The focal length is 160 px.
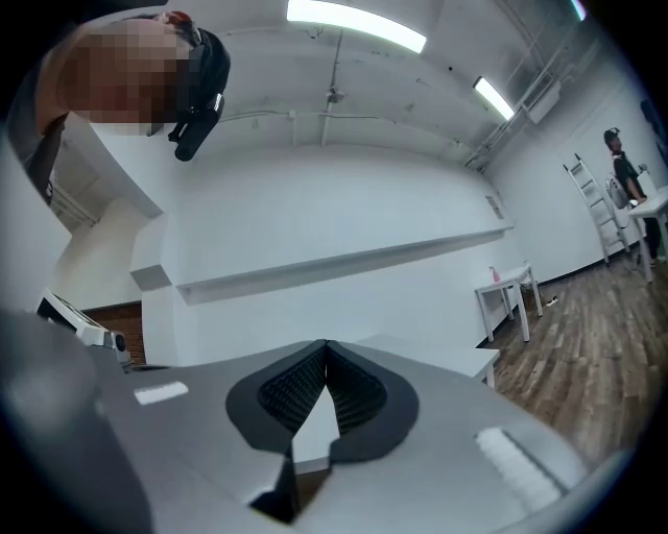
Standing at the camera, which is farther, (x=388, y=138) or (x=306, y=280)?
(x=388, y=138)

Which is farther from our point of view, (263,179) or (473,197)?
(473,197)

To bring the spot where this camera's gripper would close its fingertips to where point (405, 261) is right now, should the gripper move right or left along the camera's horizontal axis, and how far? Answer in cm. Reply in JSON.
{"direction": "right", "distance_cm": 81.3}

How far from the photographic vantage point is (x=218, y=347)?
106.1 centimetres

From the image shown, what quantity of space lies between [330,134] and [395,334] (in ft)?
8.076

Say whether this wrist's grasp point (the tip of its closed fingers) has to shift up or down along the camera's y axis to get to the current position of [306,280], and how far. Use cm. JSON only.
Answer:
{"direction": "down", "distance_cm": 9.7}

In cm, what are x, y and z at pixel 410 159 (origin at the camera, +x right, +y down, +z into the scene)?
(125.3, -165.2, 208.0)

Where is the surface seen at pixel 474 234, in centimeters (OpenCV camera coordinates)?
(210.8, -42.9, 184.2)

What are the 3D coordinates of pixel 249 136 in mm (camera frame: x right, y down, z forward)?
(-963, -1504, 1441)

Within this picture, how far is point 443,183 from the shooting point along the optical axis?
2037mm

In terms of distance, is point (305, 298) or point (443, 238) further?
point (443, 238)

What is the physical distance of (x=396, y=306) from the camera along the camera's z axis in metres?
1.437

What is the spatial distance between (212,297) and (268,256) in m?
0.652

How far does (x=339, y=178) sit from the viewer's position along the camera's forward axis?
5.383 ft

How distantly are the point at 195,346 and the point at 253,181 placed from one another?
1.670m

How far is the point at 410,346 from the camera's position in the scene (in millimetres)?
1322

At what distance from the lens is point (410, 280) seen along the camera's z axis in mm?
1559

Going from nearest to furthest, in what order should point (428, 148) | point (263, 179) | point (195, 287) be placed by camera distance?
point (195, 287), point (263, 179), point (428, 148)

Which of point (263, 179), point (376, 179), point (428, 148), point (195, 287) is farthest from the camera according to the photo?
point (428, 148)

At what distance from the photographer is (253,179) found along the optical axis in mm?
1457

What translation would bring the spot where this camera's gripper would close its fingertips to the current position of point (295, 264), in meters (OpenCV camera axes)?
(-0.286, -0.043, 1.168)

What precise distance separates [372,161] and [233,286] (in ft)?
7.197

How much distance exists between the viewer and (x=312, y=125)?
5.090 ft

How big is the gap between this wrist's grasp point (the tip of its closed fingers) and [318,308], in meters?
1.266

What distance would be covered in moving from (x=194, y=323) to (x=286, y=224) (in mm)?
1216

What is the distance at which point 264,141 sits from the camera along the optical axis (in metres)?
1.566

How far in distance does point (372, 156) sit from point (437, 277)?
1.791 m
